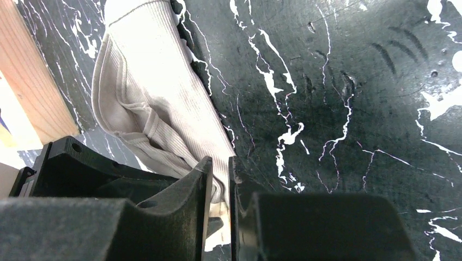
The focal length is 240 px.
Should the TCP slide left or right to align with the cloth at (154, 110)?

My answer: left.

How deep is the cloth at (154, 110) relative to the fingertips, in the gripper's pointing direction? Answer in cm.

The cloth at (154, 110): 7.4 cm.

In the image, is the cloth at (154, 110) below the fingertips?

No.

